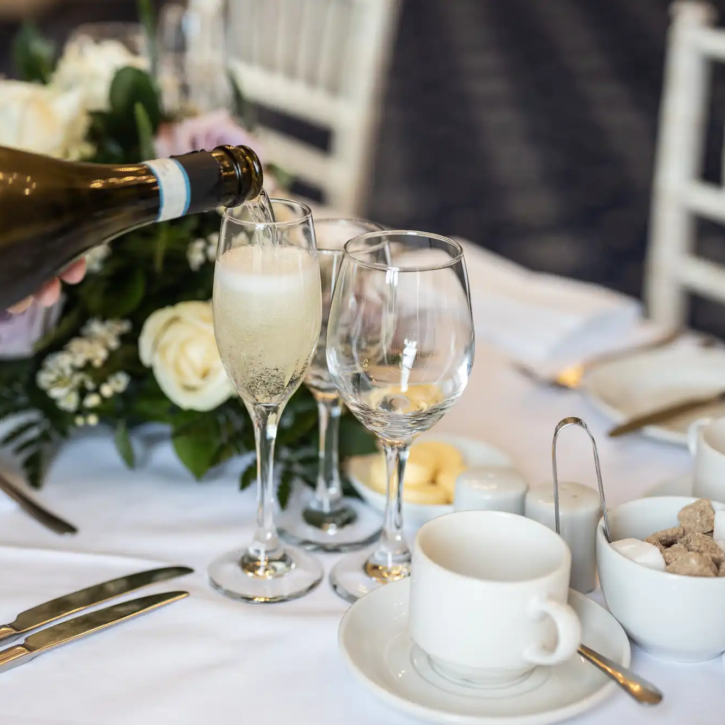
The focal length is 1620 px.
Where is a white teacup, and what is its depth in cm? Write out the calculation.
Location: (491, 598)
Edges: (447, 515), (528, 671)
Size in the image = √((528 - 447)² + (671 - 515)²) = 176 px
Physical size ≈ 8.4 cm
Distance = focal length · physical size / size in the image = 1620 · 8.4 / 176 = 77.3 cm
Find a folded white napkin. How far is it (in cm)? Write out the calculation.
Location: (545, 311)
Edges: (471, 290), (632, 335)
Size in the image = √((632 - 471)² + (335 - 290)²) = 167 px
Physical size ≈ 13.0 cm
Distance = focal length · physical size / size in the image = 1620 · 13.0 / 167 = 126.1 cm
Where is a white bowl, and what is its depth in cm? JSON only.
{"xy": [678, 596], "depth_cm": 79.9}
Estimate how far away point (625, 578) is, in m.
0.811
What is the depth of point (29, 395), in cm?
106.3
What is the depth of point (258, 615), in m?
0.883
